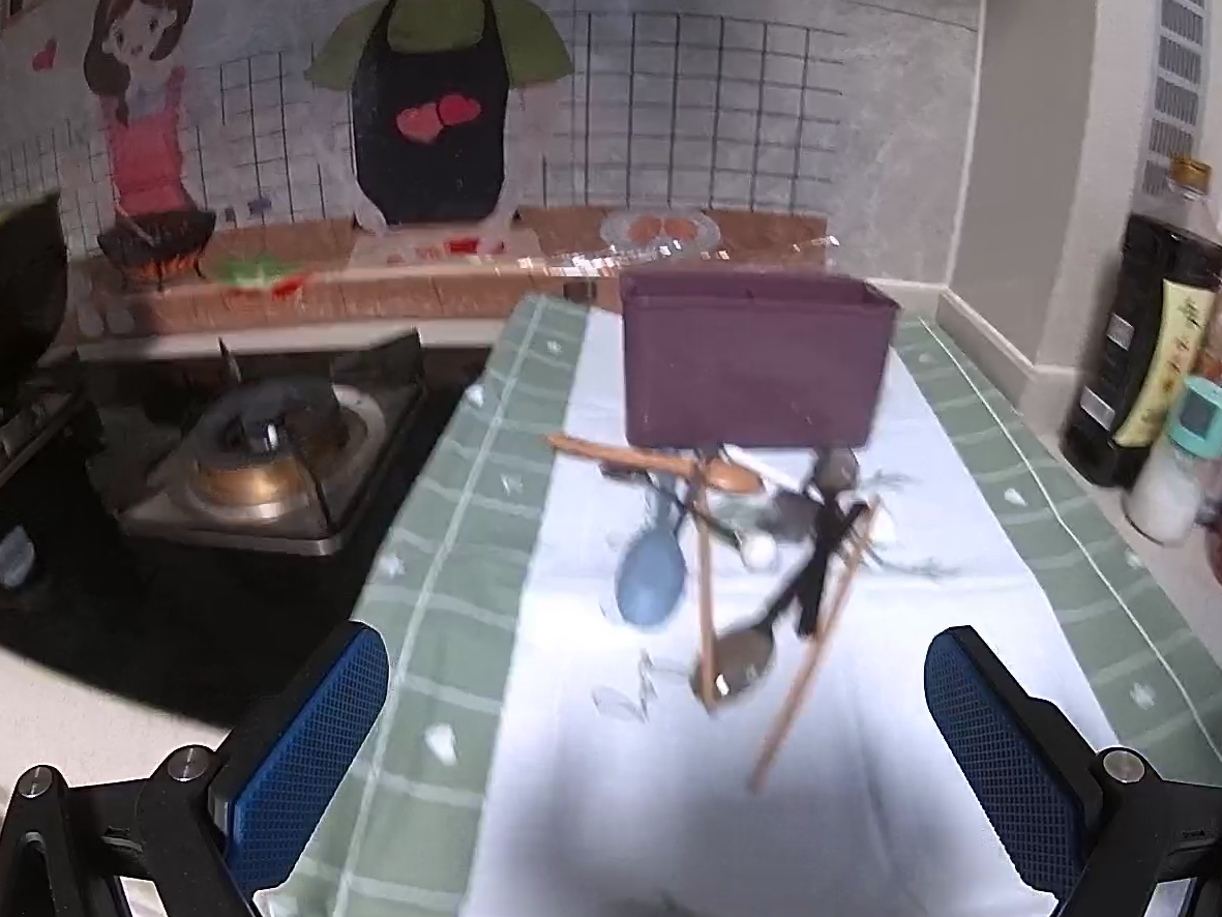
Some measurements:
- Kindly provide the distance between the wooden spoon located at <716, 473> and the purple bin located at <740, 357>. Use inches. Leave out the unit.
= 3.0
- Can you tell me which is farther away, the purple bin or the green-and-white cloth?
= purple bin
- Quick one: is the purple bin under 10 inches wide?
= yes
